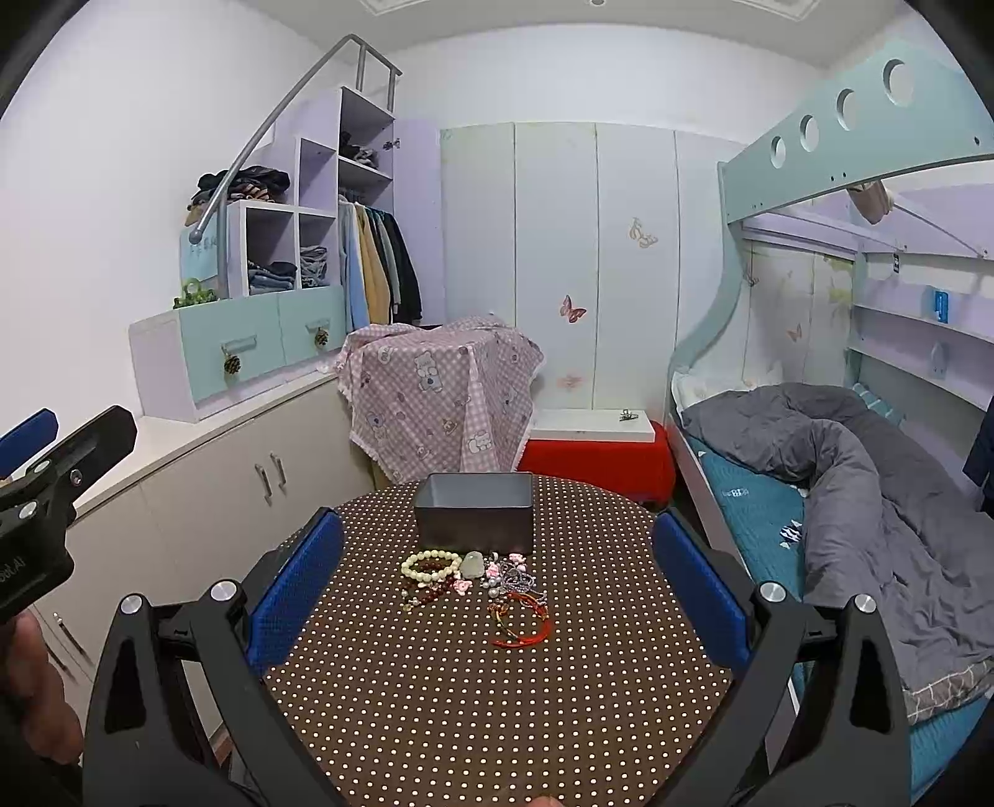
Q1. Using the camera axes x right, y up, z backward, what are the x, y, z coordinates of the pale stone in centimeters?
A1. -2.4, -18.8, -42.6

